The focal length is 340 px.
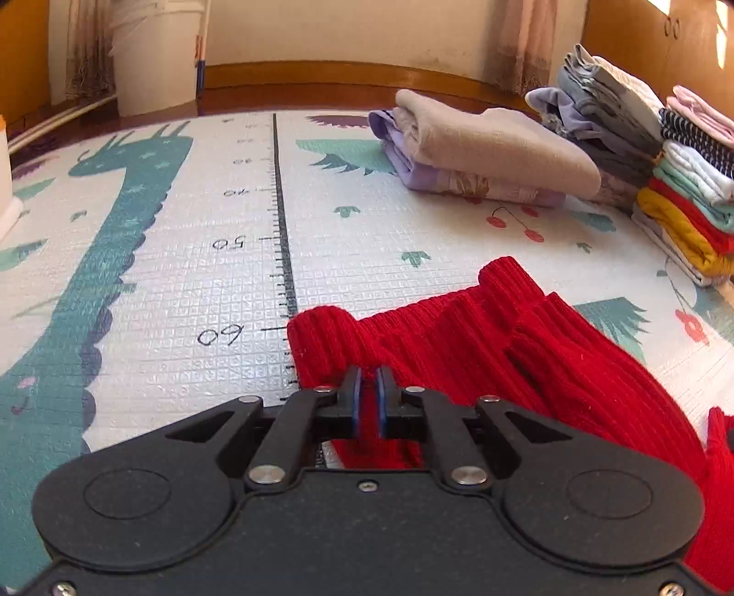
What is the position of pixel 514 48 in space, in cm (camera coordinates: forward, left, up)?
(105.5, -61.2, 103.5)

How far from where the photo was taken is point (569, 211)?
0.415m

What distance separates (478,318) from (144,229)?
0.298 metres

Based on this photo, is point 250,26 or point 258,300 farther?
point 250,26

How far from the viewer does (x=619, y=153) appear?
41.8cm

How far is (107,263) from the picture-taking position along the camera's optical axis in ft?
0.751

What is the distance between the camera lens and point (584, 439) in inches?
2.49

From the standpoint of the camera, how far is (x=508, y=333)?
189mm

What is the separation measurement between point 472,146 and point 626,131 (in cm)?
33.1

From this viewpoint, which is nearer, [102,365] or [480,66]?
[102,365]

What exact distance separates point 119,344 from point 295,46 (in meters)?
1.317

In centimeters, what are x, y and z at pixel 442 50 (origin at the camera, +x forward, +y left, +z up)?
(114.8, -30.9, 103.3)

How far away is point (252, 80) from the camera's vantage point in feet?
3.541

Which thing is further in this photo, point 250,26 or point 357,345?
point 250,26

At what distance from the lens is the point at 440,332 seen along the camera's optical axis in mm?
185

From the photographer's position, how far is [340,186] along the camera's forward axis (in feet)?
1.200

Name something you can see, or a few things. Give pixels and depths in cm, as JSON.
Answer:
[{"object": "red ribbed knit garment", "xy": [528, 339], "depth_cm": 16.9}, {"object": "white bin", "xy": [152, 60], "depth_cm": 67.1}, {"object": "patterned play mat", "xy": [193, 275], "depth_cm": 23.0}]

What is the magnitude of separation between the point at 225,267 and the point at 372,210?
0.156 meters
